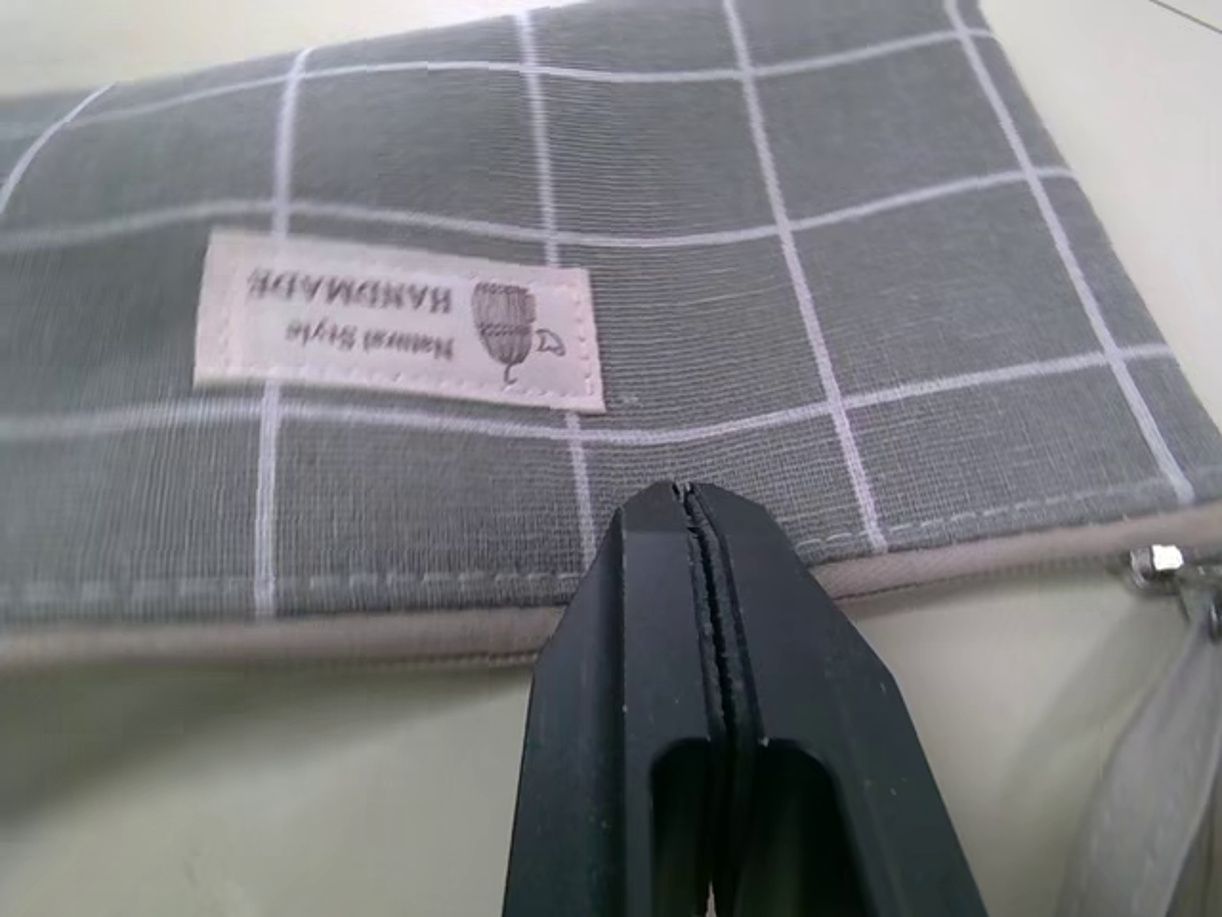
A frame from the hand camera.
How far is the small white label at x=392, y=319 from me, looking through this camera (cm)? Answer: 10.2
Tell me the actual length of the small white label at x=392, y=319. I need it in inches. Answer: 2.1
